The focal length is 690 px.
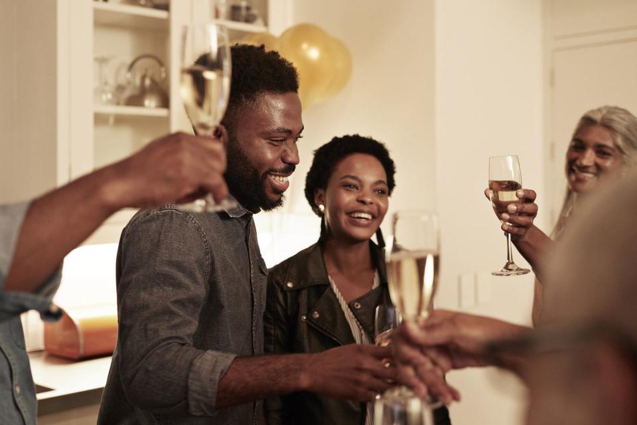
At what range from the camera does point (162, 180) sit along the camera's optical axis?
2.61 ft

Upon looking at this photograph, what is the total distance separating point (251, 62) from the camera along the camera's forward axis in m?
1.54

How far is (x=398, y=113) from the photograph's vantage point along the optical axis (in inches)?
120

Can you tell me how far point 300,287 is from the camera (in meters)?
1.87

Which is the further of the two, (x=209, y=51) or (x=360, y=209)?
(x=360, y=209)

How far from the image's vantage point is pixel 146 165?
80 centimetres

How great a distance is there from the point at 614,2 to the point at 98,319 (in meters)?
2.78

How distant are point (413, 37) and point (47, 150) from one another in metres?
1.57

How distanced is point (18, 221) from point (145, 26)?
2.40 metres

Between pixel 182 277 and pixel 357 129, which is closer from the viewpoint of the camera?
pixel 182 277

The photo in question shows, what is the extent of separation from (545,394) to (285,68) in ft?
3.96

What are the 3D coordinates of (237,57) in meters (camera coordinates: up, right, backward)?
(0.35, -0.18, -1.57)

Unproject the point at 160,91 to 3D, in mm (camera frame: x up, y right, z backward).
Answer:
(514, -672, -2943)

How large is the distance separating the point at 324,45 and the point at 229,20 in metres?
0.55

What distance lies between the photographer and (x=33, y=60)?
2727 mm

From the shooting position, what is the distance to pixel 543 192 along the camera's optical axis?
357cm

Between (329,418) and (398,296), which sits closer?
(398,296)

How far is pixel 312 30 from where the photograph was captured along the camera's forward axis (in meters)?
2.91

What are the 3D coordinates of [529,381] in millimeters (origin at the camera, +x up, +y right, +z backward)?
(-120, 150, -493)

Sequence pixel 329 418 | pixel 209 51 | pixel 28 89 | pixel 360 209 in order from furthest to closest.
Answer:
pixel 28 89, pixel 360 209, pixel 329 418, pixel 209 51

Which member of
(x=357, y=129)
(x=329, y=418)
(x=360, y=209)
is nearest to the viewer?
(x=329, y=418)

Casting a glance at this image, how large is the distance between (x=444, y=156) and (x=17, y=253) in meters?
2.36

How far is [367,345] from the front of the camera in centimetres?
111
